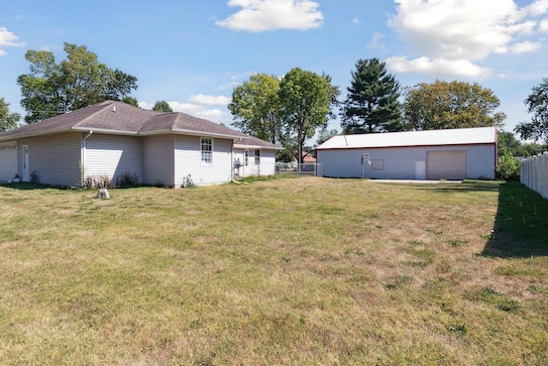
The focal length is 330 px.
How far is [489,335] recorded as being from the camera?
2906 mm

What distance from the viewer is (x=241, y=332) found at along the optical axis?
9.56 feet

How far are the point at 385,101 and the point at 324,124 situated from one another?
941cm

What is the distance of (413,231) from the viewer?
709 centimetres

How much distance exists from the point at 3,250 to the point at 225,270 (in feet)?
12.7

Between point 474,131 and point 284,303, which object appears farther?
point 474,131

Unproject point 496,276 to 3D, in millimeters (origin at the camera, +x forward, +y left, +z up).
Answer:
(4326, -2779, -1173)

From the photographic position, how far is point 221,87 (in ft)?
148

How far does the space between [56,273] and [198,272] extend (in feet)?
6.10

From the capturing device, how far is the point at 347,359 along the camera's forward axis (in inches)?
100

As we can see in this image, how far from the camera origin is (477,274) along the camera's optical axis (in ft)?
14.5

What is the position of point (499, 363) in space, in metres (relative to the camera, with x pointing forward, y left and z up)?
(2.51, -1.63, -1.31)

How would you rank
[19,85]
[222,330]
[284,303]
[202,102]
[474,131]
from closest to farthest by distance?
[222,330] → [284,303] → [474,131] → [19,85] → [202,102]

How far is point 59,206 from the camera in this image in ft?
32.3

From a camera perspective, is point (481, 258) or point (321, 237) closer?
point (481, 258)

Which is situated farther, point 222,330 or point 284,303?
point 284,303

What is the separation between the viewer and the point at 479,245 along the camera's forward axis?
19.3ft

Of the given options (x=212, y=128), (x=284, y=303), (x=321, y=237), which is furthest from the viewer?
(x=212, y=128)

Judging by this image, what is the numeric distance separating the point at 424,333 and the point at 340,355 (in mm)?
848

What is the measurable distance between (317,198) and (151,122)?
33.9 ft

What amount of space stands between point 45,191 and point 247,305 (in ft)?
45.6

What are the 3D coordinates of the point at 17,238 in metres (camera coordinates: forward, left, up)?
(6.08, 4.80, -1.04)

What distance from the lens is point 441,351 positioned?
266 centimetres
